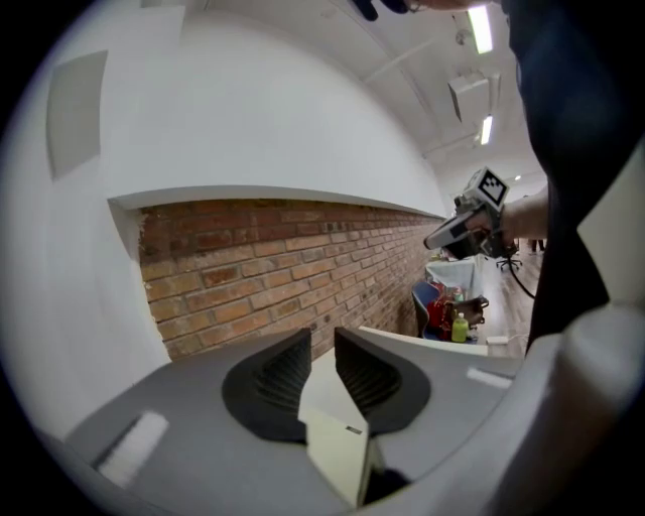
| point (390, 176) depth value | 953 millimetres |
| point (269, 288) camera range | 511 millimetres |
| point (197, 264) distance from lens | 371 millimetres |
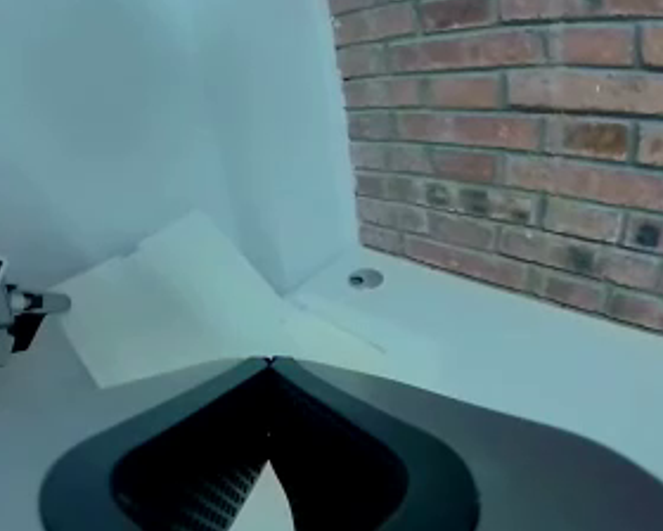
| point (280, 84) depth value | 549 millimetres |
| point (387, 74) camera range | 553 millimetres |
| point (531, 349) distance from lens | 510 millimetres |
